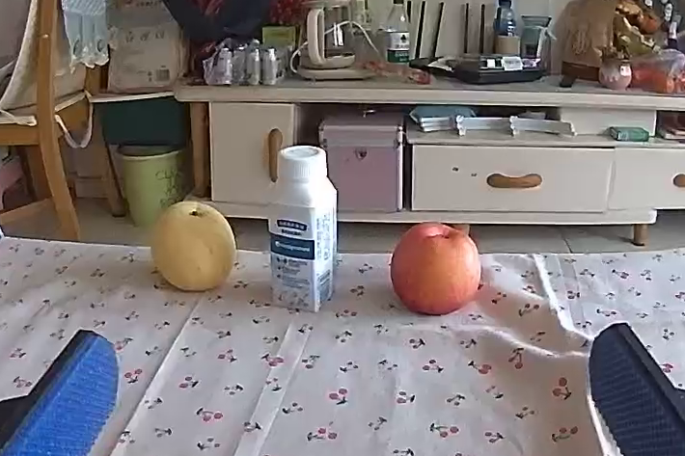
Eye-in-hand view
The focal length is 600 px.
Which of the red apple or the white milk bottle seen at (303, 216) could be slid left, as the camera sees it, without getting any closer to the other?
The white milk bottle.
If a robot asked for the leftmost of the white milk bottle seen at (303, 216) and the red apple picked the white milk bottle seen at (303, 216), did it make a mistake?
No.
